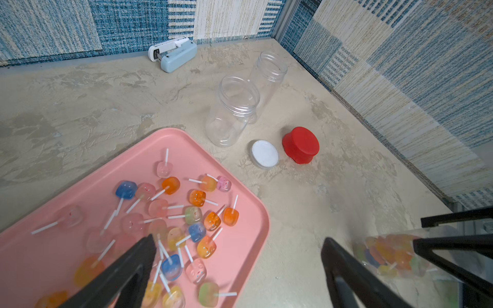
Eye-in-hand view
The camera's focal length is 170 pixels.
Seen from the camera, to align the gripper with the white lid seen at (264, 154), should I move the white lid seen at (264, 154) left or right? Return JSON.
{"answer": "left"}
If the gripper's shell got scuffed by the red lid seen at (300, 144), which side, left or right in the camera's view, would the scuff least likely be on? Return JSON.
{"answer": "left"}
